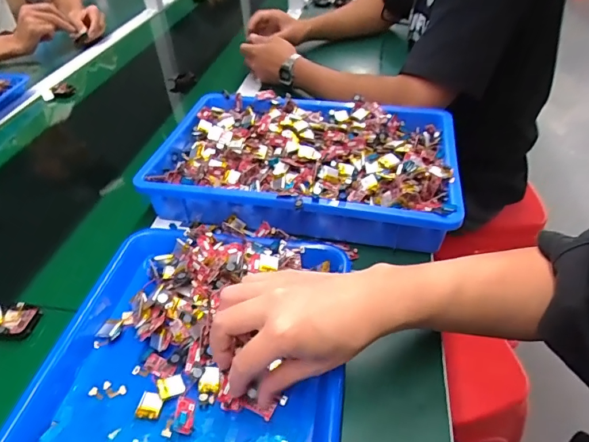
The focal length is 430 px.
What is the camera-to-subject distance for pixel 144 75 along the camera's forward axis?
4.496 feet

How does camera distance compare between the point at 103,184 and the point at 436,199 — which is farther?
the point at 103,184

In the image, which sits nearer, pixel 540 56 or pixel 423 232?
pixel 423 232

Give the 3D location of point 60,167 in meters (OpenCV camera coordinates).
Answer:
(-0.703, -0.160, 1.278)

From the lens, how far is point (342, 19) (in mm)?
959

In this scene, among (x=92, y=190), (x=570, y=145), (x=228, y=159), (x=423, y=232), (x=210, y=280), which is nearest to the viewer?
(x=210, y=280)

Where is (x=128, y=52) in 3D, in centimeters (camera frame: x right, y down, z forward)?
(-50.7, -51.4, 130.3)

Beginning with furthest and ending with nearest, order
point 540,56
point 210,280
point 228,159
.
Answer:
point 540,56 > point 228,159 > point 210,280

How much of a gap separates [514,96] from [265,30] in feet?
1.663

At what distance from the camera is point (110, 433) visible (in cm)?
33.6

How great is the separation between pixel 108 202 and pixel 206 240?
0.912 metres

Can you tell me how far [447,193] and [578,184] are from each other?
1.441 metres

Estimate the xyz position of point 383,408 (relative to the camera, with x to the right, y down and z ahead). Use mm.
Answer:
(74, 156, 359)

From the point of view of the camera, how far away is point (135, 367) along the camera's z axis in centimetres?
38.0

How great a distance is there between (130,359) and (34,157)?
1.090 metres

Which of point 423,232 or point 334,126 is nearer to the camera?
point 423,232

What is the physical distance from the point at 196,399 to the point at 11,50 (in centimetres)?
94.9

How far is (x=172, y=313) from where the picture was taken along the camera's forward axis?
390 millimetres

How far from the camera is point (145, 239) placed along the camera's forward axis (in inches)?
18.67

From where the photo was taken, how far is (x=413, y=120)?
2.017 feet

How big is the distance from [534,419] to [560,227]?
3.439 feet

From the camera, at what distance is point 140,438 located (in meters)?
0.331

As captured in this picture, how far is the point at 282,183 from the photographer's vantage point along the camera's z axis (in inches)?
19.82
